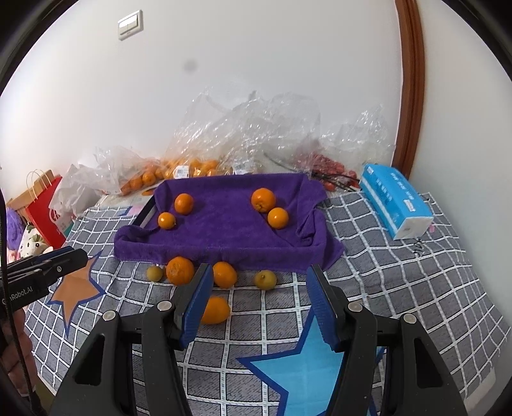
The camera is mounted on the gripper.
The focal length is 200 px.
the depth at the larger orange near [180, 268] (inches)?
9.6

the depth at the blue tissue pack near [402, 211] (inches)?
9.8

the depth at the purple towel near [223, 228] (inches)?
13.1

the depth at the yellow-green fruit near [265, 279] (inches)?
9.2

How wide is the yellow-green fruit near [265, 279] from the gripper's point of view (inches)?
1.1

